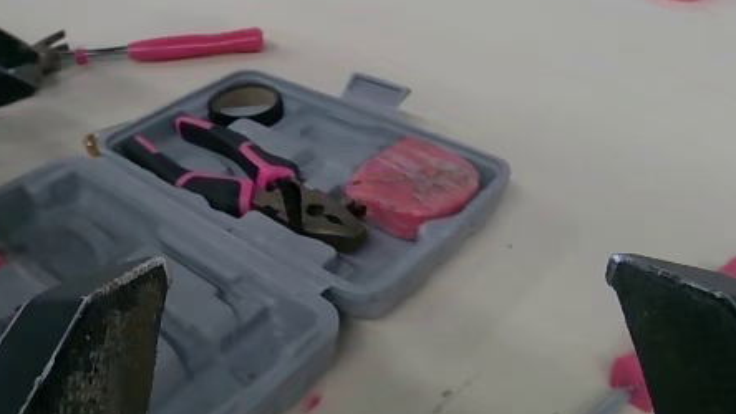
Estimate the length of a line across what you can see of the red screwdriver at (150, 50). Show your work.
True size ≈ 14.4 cm
Opposite edges: (72, 58), (262, 39)
Size in the image = √((262 − 72)² + (58 − 39)²) = 191 px
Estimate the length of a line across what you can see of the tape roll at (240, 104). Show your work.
True size ≈ 4.4 cm
Opposite edges: (209, 104), (282, 104)
Size in the image = 282 − 209 = 73 px
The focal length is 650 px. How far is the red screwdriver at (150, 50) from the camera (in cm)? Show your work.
Distance = focal length × true size ÷ size in the image = 650 × 14.4 ÷ 191 = 49.0 cm
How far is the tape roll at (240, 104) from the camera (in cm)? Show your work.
Distance = focal length × true size ÷ size in the image = 650 × 4.4 ÷ 73 = 39.2 cm
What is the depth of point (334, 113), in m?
0.371
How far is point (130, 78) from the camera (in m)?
0.471
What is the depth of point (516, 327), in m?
0.265
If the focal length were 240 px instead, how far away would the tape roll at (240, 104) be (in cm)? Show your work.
Distance = focal length × true size ÷ size in the image = 240 × 4.4 ÷ 73 = 14.5 cm
